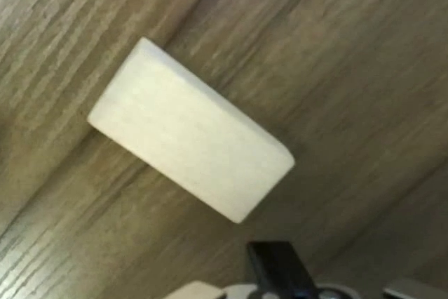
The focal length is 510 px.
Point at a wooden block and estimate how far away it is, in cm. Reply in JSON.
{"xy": [162, 114], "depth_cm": 15.4}
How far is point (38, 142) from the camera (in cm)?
17.4
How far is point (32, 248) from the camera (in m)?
0.20
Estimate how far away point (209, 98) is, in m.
0.15
